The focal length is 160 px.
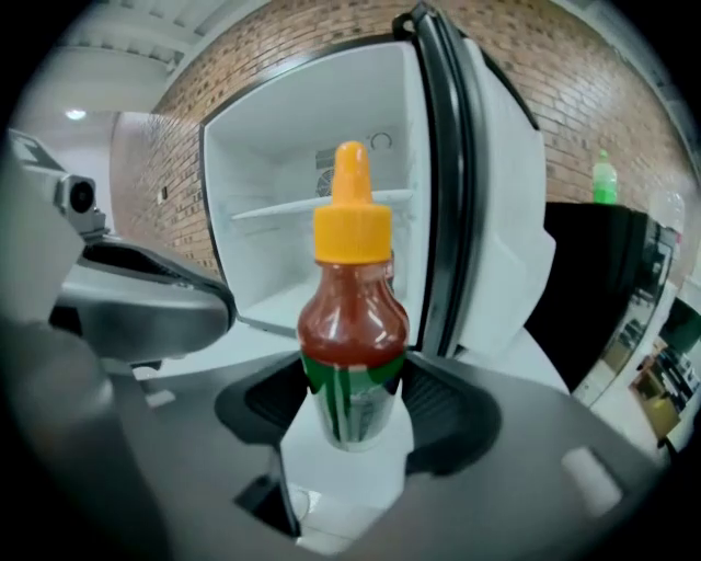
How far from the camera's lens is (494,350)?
14.8 cm

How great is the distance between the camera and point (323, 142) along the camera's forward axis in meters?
0.341

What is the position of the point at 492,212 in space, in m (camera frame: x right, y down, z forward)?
(0.131, -0.059, 0.123)

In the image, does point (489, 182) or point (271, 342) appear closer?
point (489, 182)

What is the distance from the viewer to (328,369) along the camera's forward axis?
61 mm

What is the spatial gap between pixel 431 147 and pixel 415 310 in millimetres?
199

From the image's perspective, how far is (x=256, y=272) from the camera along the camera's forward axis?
371mm

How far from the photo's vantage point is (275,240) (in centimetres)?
42.6

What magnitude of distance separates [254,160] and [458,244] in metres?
0.460

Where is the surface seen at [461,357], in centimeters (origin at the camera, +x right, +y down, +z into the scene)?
(19.2, 14.8, 24.4)

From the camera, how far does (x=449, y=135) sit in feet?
0.344

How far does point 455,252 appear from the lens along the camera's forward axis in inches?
5.40

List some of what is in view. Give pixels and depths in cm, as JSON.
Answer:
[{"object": "sauce bottle", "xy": [354, 329], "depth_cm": 5.9}]

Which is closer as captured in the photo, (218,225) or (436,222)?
(436,222)

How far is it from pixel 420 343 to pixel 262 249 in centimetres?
40.2

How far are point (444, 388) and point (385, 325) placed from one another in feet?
0.111

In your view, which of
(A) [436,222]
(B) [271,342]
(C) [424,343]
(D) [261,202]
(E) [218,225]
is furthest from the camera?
(D) [261,202]

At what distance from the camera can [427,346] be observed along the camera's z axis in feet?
0.637
